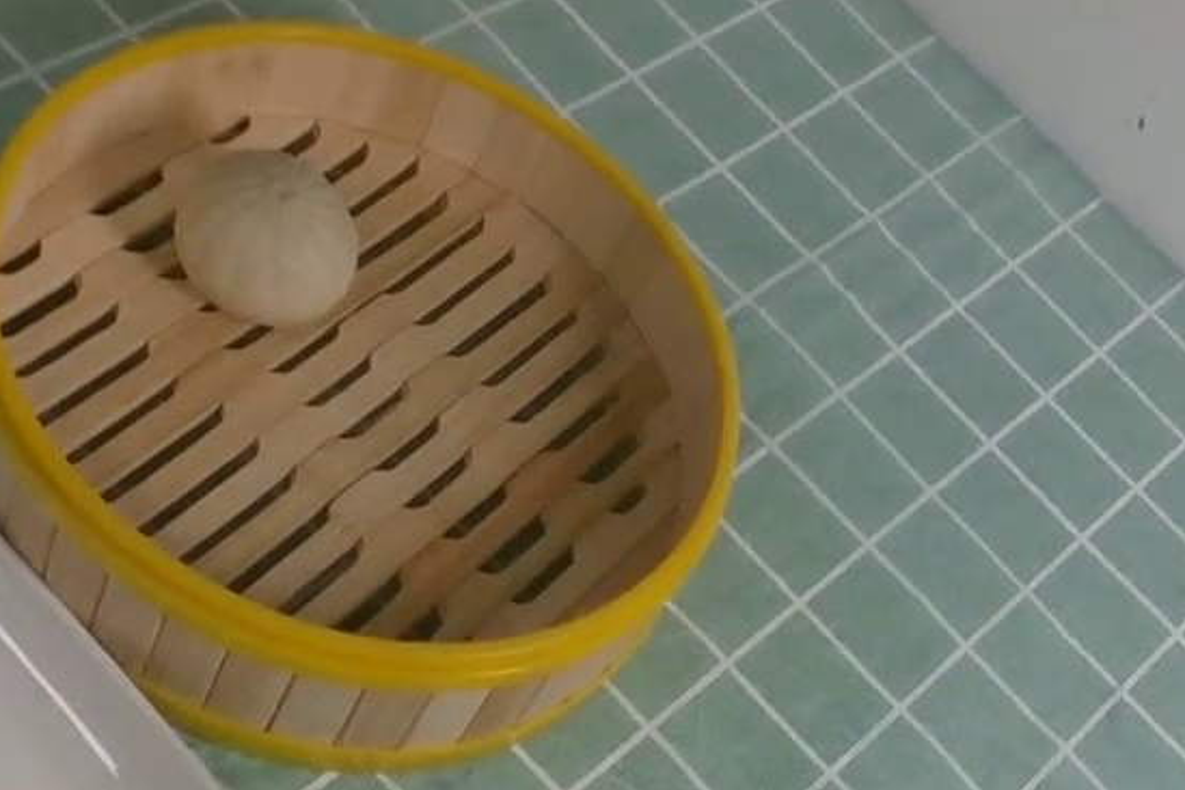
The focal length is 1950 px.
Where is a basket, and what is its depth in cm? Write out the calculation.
Location: (359, 516)
Endpoints: (70, 87), (605, 674)
Apparent span = √((605 - 70)² + (674 - 87)²) = 794 px
Actual span ≈ 22.7 cm
Distance from the camera = focal length × actual span / apparent span = 1950 × 22.7 / 794 = 55.7 cm
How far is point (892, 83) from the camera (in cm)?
81.2
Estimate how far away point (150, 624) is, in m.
0.51
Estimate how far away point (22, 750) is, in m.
0.52
